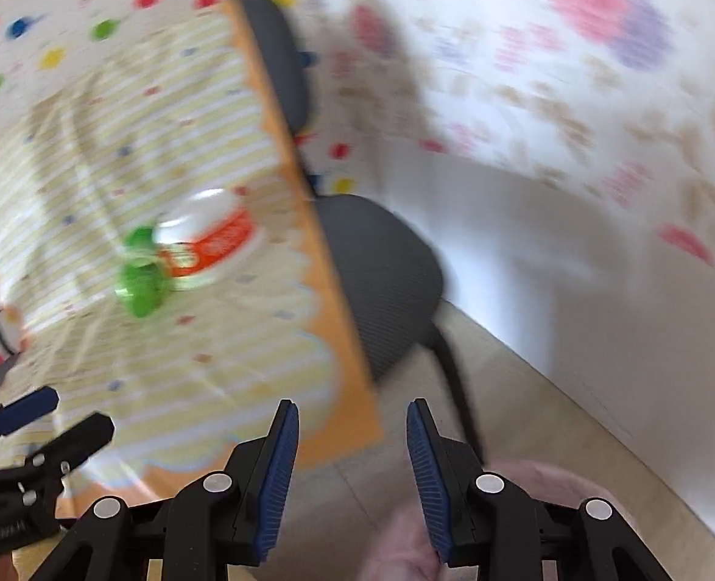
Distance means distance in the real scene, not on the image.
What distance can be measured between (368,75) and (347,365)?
0.72 m

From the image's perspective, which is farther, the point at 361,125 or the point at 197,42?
the point at 361,125

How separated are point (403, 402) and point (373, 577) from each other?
489 mm

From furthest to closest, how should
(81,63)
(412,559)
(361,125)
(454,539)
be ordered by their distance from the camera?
(361,125) → (81,63) → (412,559) → (454,539)

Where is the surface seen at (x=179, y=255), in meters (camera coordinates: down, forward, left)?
(-0.043, 0.399, 0.205)

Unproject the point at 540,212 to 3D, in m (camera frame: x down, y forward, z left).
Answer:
(-0.124, 0.521, -0.281)

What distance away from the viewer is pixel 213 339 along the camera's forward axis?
0.31 meters

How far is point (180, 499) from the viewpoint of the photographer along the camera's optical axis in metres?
0.06

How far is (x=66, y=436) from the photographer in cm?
12.8

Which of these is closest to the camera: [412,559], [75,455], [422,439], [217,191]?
[422,439]

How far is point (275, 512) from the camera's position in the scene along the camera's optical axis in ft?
0.25

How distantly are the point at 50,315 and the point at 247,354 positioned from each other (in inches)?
19.90

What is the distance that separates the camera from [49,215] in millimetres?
427

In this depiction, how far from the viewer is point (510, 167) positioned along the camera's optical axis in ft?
1.75

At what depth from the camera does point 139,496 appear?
0.23 m

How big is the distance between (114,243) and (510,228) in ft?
2.14

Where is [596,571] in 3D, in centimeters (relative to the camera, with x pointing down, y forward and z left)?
(5.0, 4.3, -4.4)

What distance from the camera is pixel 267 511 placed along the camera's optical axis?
2.81 inches

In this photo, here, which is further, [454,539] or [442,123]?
[442,123]

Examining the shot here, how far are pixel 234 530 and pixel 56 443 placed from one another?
130 millimetres

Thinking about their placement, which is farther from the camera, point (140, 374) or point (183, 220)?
point (183, 220)

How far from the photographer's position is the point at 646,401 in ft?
1.46

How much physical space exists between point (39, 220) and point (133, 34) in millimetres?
426
